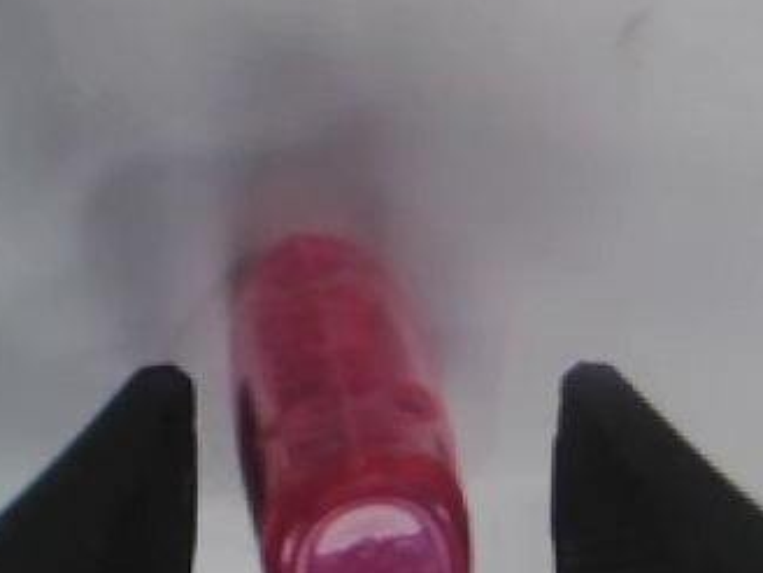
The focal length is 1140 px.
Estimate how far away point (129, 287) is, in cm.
12.2
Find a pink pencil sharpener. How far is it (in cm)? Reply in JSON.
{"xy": [343, 441], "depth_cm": 9.9}
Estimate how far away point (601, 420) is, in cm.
10.4
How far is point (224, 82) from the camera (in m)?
0.114
